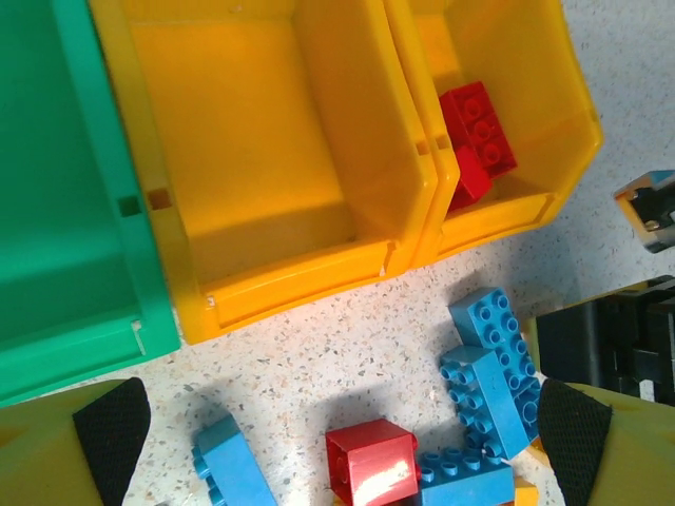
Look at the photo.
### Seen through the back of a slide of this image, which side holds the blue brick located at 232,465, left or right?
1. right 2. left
1. right

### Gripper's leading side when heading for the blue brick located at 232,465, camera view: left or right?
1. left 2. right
1. left

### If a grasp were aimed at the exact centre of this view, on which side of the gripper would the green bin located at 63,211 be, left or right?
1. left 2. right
1. left

